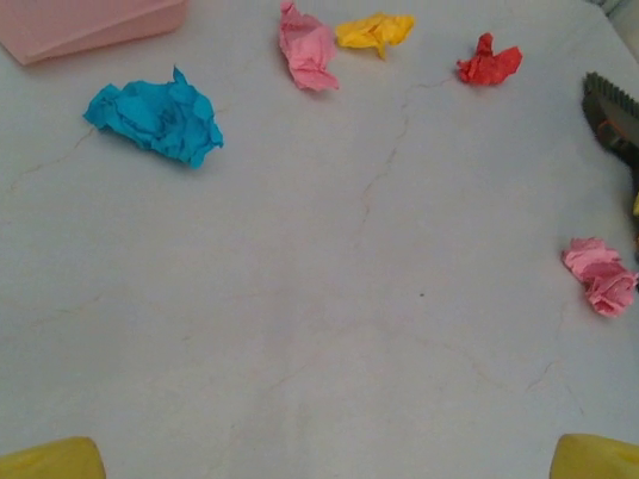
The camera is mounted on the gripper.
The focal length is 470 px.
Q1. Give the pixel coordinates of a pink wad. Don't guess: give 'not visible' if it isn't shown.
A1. [601, 274]

